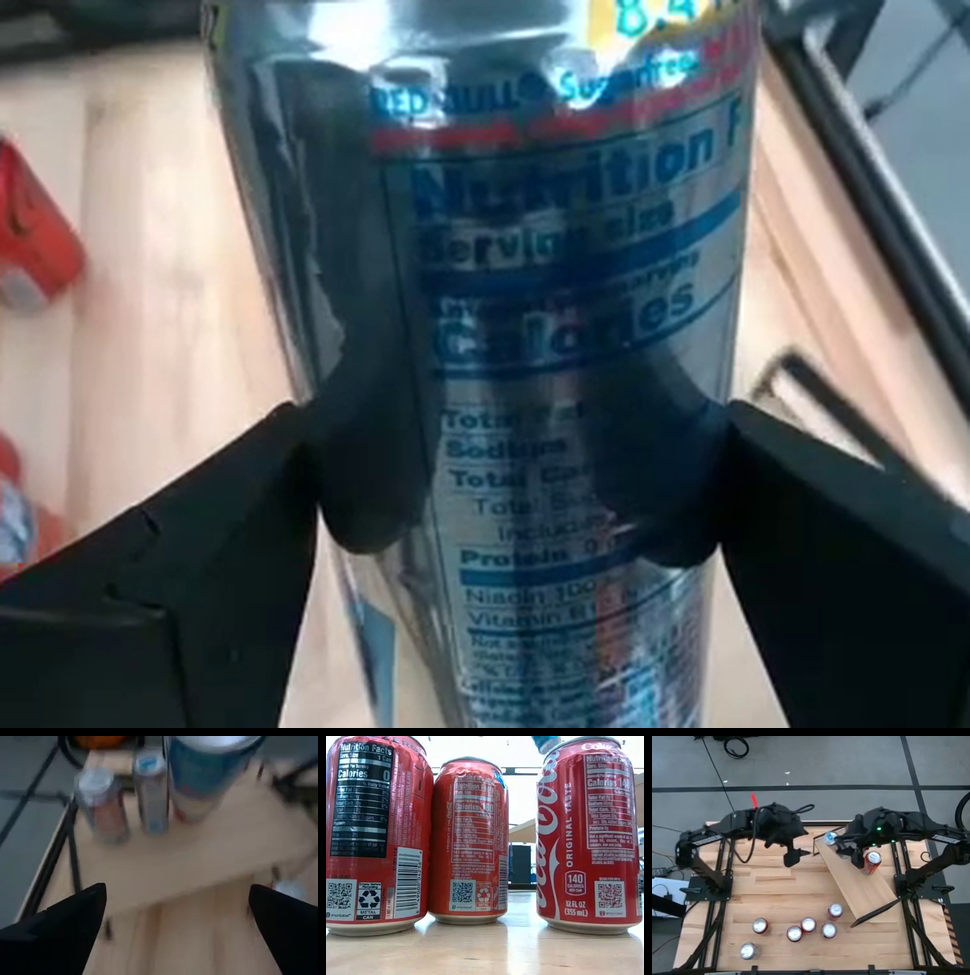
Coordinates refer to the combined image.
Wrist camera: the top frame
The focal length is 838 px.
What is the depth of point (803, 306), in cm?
53.2
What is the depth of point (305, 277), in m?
0.080
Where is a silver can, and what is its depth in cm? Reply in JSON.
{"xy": [491, 262], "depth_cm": 7.2}
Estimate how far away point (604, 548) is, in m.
0.087
